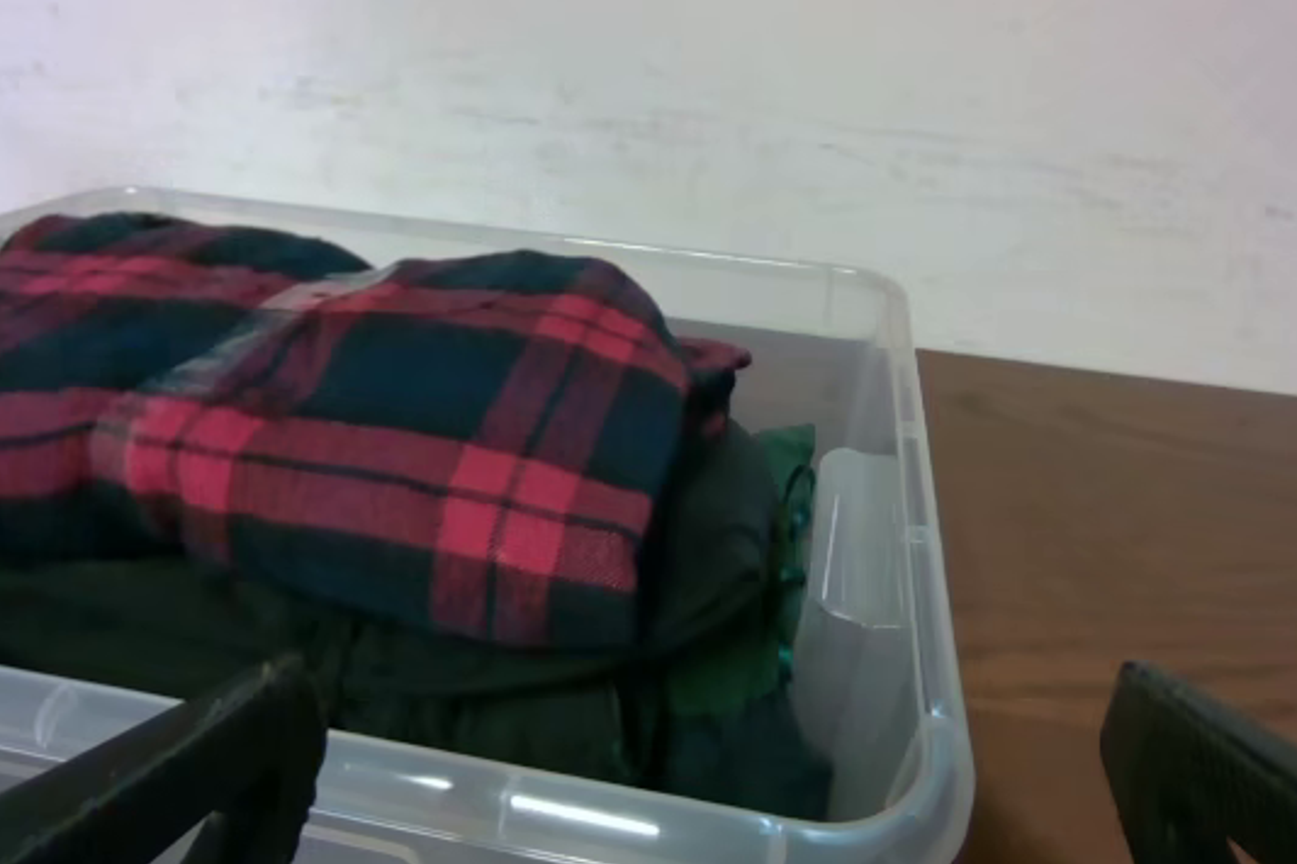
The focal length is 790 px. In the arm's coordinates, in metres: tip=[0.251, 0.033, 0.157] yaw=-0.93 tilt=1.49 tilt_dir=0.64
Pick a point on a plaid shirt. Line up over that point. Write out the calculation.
Plaid shirt: at (405, 446)
Where the gripper would land: below the image
Offset right in the image ≈ -0.072 m
Offset up in the image ≈ 0.092 m
Image right, in the arm's axes = (cos(yaw), sin(yaw)) = (cos(-0.93), sin(-0.93)) = (0.598, -0.802)
Image up, in the arm's axes = (-sin(yaw), cos(yaw)) = (0.802, 0.598)
Move = offset right · image right + offset up · image up = -0.072 · (0.598, -0.802) + 0.092 · (0.802, 0.598) = (0.031, 0.113) m
Goal = tip + move = (0.251, 0.033) + (0.031, 0.113) = (0.282, 0.146) m
Length of the move = √(0.031² + 0.113²) = 0.117 m
Lined up to begin with (within 0.02 m)? 0.117 ≥ 0.02, so no
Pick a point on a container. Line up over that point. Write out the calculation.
Container: at (419, 809)
Where the gripper would land: below the image
Offset right in the image ≈ -0.045 m
Offset up in the image ≈ 0.012 m
Image right, in the arm's axes = (cos(yaw), sin(yaw)) = (cos(-0.93), sin(-0.93)) = (0.598, -0.802)
Image up, in the arm's axes = (-sin(yaw), cos(yaw)) = (0.802, 0.598)
Move = offset right · image right + offset up · image up = -0.045 · (0.598, -0.802) + 0.012 · (0.802, 0.598) = (-0.017, 0.043) m
Goal = tip + move = (0.251, 0.033) + (-0.017, 0.043) = (0.234, 0.076) m
Length of the move = √((-0.017)² + 0.043²) = 0.046 m
Lined up to begin with (within 0.02 m)? 0.046 ≥ 0.02, so no
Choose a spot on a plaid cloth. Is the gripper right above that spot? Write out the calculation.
Plaid cloth: at (105, 298)
Where the gripper would land: below the image
Offset right in the image ≈ -0.175 m
Offset up in the image ≈ 0.148 m
Image right, in the arm's axes = (cos(yaw), sin(yaw)) = (cos(-0.93), sin(-0.93)) = (0.598, -0.802)
Image up, in the arm's axes = (-sin(yaw), cos(yaw)) = (0.802, 0.598)
Move = offset right · image right + offset up · image up = -0.175 · (0.598, -0.802) + 0.148 · (0.802, 0.598) = (0.014, 0.229) m
Goal = tip + move = (0.251, 0.033) + (0.014, 0.229) = (0.265, 0.262) m
Length of the move = √(0.014² + 0.229²) = 0.229 m
Lined up (within 0.02 m)? 0.229 ≥ 0.02, so no
